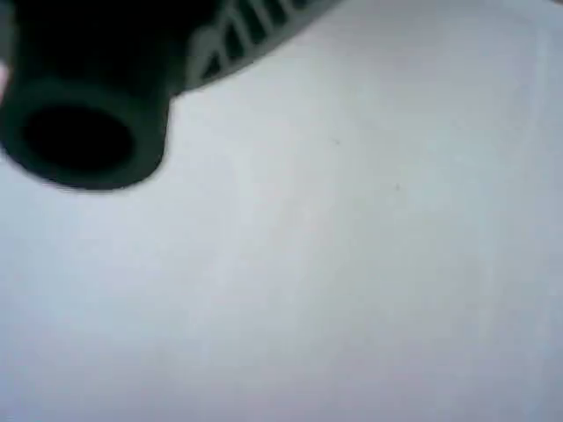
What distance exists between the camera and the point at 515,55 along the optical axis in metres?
0.215

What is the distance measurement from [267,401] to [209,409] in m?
0.039

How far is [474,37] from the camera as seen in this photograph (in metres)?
0.214

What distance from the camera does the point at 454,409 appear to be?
0.260 metres

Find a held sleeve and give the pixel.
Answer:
(84, 132)

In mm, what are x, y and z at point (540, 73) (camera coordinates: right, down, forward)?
(143, -71, 216)

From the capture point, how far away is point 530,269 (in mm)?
240

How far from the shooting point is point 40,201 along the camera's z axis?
0.777 feet

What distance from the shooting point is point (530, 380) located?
0.835 ft

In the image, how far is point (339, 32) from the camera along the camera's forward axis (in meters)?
0.215

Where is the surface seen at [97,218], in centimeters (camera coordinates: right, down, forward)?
(-10.6, 0.8, 23.8)

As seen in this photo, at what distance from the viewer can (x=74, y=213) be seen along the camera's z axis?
238mm

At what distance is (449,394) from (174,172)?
22.2 centimetres

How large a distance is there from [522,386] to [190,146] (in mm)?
257
